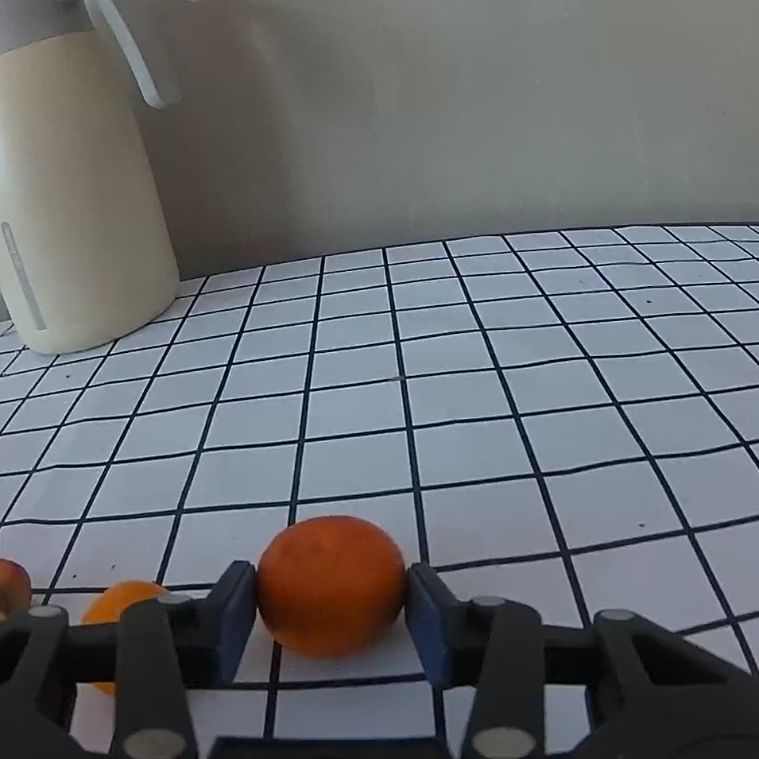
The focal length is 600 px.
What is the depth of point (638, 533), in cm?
18.5
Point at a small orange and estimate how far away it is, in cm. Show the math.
Location: (330, 575)
Edge pixels: (331, 515), (331, 656)
Apparent size = 656 - 515 = 141 px
Real size ≈ 3.4 cm
Depth = focal length × real size / apparent size = 600 × 3.4 / 141 = 14.5 cm
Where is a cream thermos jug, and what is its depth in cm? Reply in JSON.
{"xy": [65, 202], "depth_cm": 33.1}
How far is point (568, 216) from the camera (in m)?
0.452
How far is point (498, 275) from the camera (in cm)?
37.6
